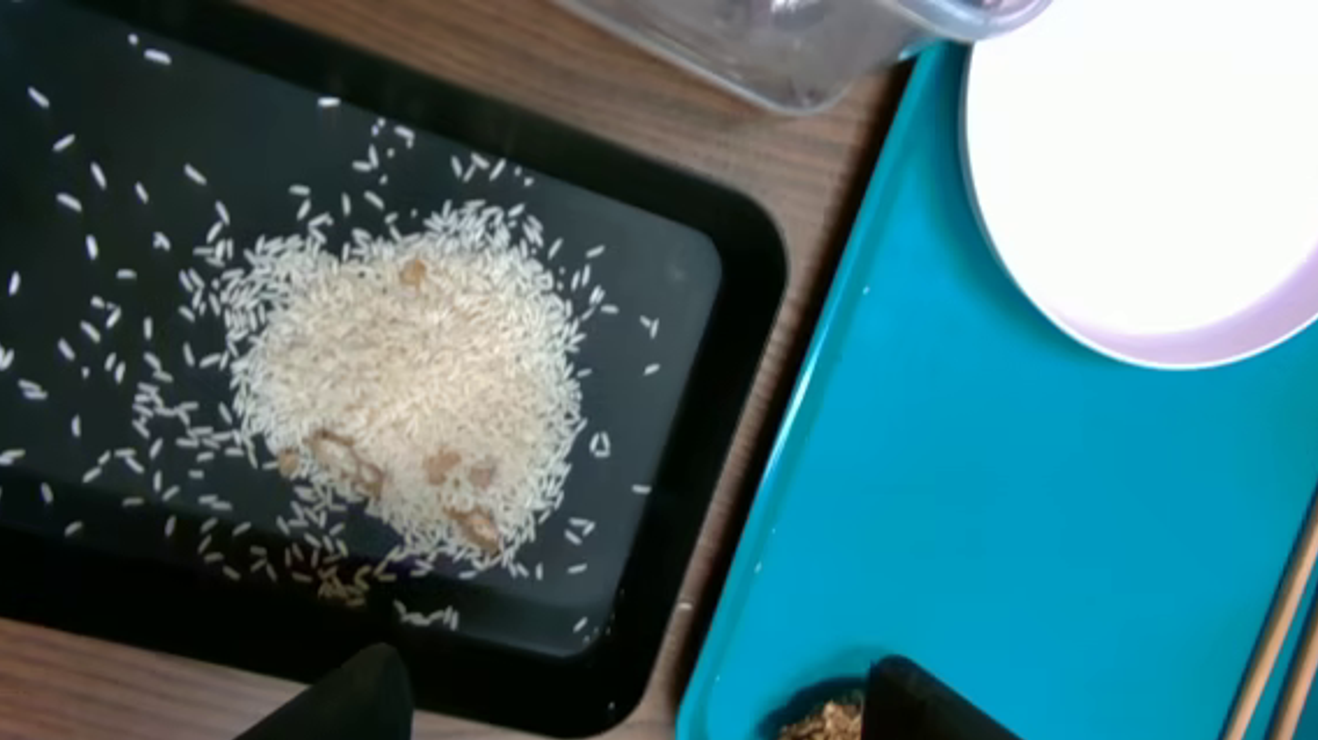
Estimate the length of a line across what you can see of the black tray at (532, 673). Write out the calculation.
True size ~ 19.2 cm
Opposite edges: (232, 665), (364, 55)
Apparent size = sqrt((364 - 232)**2 + (665 - 55)**2) = 624 px
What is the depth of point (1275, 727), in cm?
33.8
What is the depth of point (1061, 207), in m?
0.281
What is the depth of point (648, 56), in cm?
25.5
